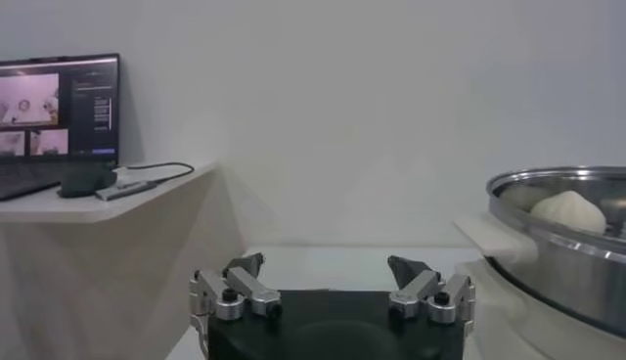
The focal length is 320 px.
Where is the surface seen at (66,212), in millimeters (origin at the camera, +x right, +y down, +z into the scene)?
(-330, 42, 422)

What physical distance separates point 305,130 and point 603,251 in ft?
1.79

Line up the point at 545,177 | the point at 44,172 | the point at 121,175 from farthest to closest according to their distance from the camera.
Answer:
the point at 44,172, the point at 121,175, the point at 545,177

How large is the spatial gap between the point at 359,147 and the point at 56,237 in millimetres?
831

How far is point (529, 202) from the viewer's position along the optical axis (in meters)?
0.43

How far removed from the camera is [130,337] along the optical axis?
2.898ft

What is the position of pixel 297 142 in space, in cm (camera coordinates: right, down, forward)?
(-3.7, -8.6, 70.8)

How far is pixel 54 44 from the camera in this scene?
74.8cm

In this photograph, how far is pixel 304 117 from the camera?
697 millimetres

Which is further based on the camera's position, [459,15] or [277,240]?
[277,240]

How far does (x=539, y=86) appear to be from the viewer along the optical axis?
62.4 cm

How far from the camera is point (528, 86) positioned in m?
0.63

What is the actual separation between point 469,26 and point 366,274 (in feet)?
1.70

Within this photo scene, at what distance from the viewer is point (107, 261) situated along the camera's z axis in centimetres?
84.2

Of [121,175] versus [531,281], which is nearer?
[531,281]

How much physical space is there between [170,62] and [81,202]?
1.306ft

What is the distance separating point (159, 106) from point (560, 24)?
842 millimetres

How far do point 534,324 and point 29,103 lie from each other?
1.02 meters

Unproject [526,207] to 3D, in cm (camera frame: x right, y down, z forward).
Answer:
(28.4, 3.5, 42.7)

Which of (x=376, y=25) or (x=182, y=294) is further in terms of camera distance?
(x=182, y=294)

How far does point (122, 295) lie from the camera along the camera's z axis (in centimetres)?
85.7

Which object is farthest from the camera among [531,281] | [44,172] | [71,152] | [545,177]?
[71,152]

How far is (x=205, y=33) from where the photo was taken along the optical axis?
0.69m
